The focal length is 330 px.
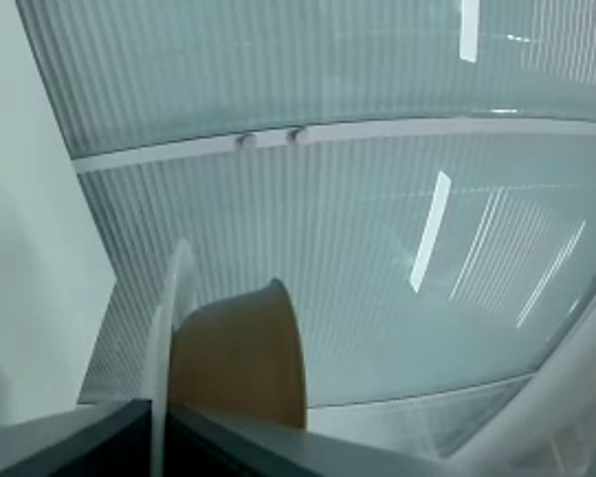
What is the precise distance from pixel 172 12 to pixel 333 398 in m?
1.348

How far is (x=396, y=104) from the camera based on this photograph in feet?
2.152

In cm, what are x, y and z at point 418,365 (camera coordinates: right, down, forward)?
(46.3, 45.3, 125.0)

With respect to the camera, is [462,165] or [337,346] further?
[337,346]

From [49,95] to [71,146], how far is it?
4.43 inches

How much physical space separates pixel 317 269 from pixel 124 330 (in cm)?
59.5

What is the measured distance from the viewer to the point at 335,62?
0.587m

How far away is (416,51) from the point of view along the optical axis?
0.604 m

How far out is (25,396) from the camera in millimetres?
303

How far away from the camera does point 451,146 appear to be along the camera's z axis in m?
0.736

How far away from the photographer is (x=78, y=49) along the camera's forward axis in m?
0.453

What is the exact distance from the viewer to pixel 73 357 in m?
0.445

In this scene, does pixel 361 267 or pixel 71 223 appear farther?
pixel 361 267

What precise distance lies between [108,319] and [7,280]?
0.619 metres

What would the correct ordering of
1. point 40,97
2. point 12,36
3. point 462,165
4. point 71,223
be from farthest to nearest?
point 462,165
point 71,223
point 40,97
point 12,36

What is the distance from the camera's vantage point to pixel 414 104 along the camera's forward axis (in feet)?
2.176

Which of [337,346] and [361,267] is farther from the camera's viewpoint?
[337,346]

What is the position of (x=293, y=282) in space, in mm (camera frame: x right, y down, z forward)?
(-9, 112, 877)

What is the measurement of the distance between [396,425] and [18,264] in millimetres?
1729

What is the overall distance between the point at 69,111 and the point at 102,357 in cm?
83.9

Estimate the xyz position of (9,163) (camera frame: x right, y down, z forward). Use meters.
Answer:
(-0.359, -0.106, 0.312)

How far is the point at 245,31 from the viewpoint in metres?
0.521

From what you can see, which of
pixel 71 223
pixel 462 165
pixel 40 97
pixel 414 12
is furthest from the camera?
pixel 462 165
